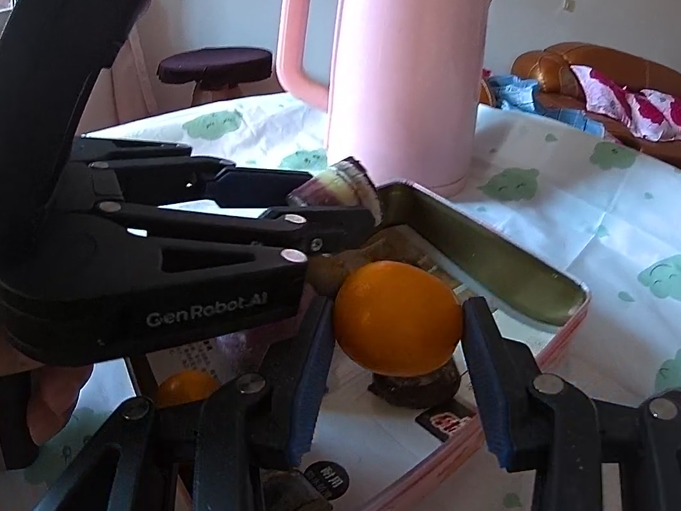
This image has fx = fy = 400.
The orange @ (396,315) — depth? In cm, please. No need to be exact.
11 centimetres.
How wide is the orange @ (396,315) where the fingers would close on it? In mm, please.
38 millimetres.
